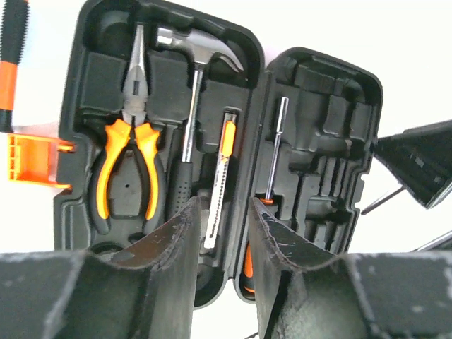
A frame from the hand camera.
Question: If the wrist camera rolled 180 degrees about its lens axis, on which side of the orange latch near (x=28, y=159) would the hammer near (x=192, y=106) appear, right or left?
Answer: Left

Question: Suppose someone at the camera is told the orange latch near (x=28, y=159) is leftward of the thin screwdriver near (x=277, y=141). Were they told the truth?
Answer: Yes

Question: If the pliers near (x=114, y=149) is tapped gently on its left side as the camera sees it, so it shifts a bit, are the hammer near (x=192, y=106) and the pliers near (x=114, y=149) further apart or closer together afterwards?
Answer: Closer together

